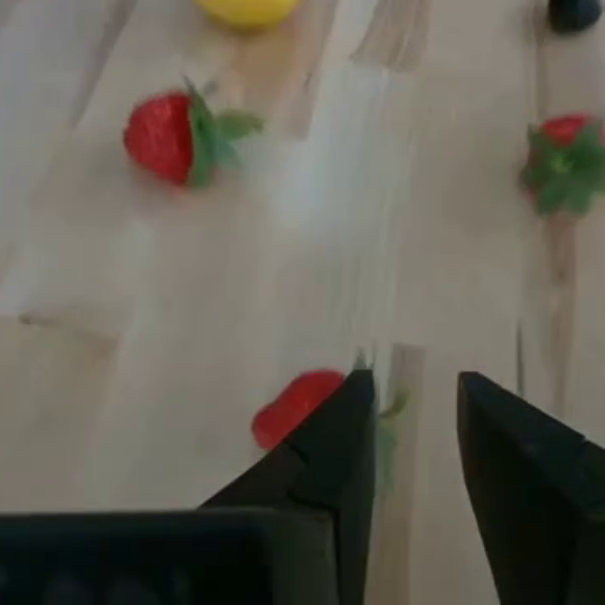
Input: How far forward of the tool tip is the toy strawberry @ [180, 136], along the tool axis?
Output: Roughly 9.5 cm.
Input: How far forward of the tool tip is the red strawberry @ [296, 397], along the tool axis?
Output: Roughly 4.5 cm.
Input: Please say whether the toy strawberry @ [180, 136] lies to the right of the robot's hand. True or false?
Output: False.
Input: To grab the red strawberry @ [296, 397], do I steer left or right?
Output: Left.
